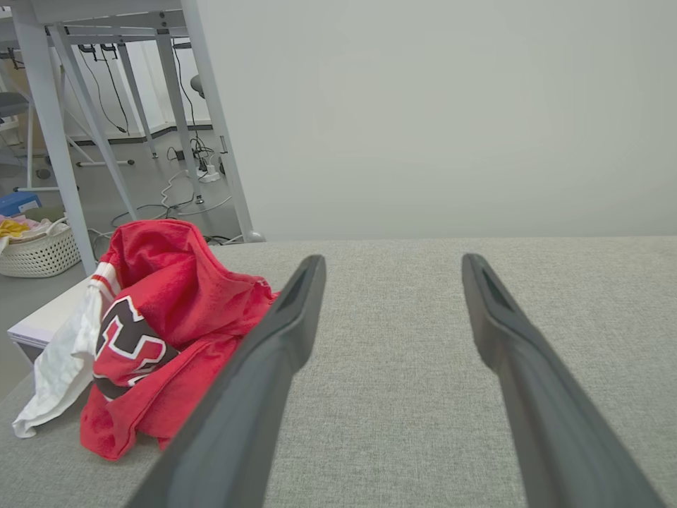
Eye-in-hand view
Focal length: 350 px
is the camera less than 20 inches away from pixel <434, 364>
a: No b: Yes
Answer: b
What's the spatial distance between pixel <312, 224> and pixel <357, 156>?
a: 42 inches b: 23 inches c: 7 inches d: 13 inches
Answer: c
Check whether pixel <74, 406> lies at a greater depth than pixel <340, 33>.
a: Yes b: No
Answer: b
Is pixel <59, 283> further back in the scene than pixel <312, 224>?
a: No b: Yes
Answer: b
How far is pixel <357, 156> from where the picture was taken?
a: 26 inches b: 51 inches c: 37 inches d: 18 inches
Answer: a
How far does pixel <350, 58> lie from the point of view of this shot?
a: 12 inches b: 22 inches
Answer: b
